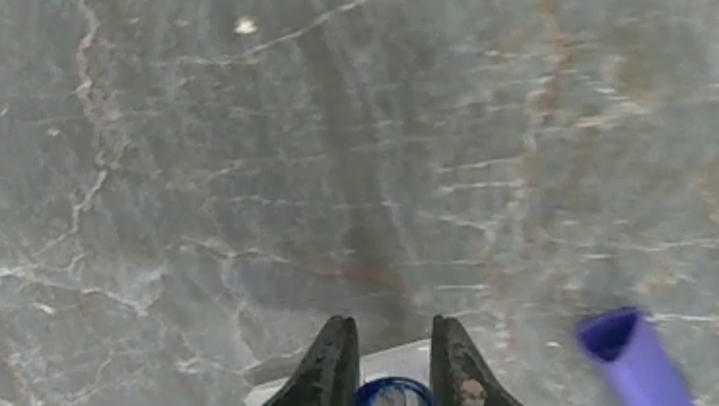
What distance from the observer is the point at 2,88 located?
138 millimetres

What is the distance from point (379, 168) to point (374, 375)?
47 millimetres

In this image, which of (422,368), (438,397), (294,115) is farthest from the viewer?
(422,368)

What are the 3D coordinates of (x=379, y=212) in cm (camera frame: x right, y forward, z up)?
(0.4, 14.2, -0.2)

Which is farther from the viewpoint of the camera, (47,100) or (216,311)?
(216,311)

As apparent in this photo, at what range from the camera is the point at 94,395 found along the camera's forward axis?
184 mm

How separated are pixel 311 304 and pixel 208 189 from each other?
0.098 feet

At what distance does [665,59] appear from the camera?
0.117m

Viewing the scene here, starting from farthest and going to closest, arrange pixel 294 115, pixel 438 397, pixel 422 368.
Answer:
1. pixel 422 368
2. pixel 294 115
3. pixel 438 397

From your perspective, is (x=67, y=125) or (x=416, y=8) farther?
(x=67, y=125)

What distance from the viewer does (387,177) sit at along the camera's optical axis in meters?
0.137

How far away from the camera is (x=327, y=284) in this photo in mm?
154

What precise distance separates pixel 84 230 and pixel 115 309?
0.065ft

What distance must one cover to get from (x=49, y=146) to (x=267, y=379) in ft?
0.207

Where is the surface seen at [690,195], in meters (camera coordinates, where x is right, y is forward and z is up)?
(0.053, 0.130, 0.001)

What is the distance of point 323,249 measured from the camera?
149mm

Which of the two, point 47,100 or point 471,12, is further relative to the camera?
point 47,100

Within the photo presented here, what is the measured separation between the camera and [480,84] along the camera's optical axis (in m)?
0.124

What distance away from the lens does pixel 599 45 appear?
118mm

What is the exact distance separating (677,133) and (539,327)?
0.046m

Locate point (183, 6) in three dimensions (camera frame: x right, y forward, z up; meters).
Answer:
(-0.025, 0.124, 0.028)

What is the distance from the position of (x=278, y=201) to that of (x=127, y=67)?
32mm

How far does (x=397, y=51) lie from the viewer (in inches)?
4.87
